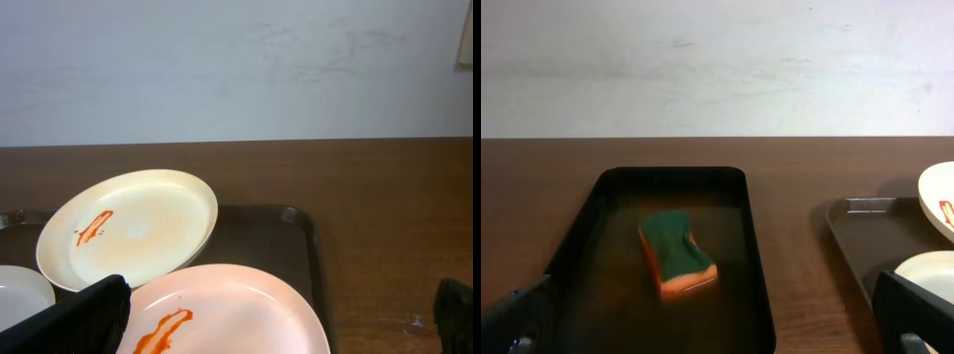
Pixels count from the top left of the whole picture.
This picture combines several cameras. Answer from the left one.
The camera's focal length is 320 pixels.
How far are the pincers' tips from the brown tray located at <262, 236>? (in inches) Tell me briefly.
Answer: The brown tray located at <262, 236> sits 11.1 inches from the gripper's fingertips.
